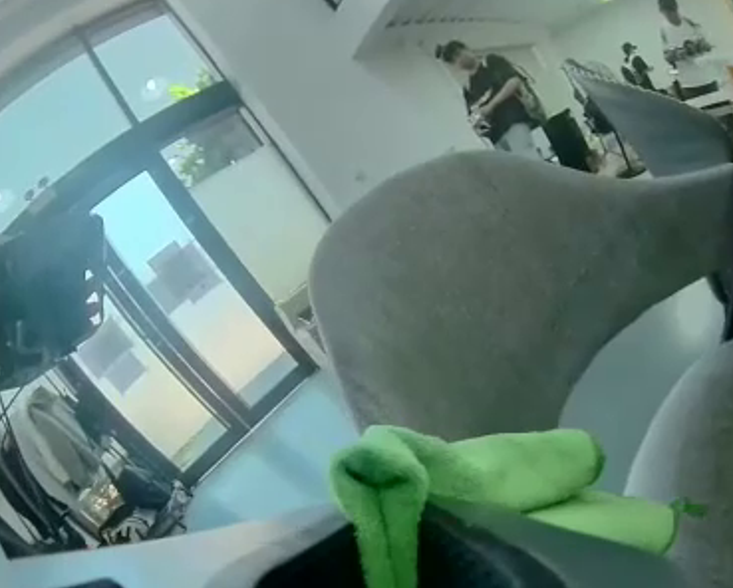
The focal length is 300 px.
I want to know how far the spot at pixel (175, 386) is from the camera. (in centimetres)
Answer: 215.4 cm
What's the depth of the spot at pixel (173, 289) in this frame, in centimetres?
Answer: 223.4 cm
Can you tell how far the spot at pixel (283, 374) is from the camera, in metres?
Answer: 2.518 m
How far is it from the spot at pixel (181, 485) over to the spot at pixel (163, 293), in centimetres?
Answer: 158.6 cm
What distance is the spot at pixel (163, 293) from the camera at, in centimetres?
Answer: 220.0 cm
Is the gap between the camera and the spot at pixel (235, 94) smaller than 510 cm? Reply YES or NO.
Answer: YES
